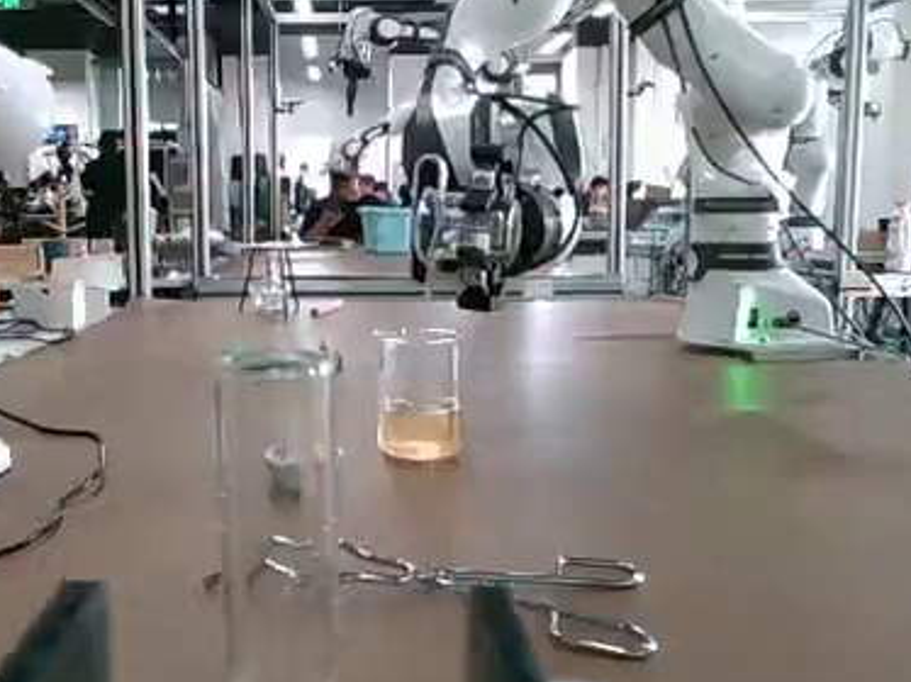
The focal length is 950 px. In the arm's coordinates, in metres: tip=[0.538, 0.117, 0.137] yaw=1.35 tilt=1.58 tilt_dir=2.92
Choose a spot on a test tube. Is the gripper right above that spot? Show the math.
Test tube: at (278, 571)
Going straight down, the gripper lands at: (292, 621)
Gap right in the picture ≈ -0.002 m
Gap up in the picture ≈ -0.002 m
Picture right, in the arm's axes = (cos(yaw), sin(yaw)) = (cos(1.35), sin(1.35)) = (0.219, 0.976)
Picture up, in the arm's axes = (-sin(yaw), cos(yaw)) = (-0.976, 0.219)
Move = gap right * picture right + gap up * picture up = -0.002 * (0.219, 0.976) + (-0.002) * (-0.976, 0.219) = (0.002, -0.002) m
New position = tip + move = (0.538, 0.117) + (0.002, -0.002) = (0.540, 0.115) m
Length of the move = sqrt(0.002^2 + (-0.002)^2) = 0.003 m
Lined up (within 0.02 m)? 0.003 < 0.02, so yes
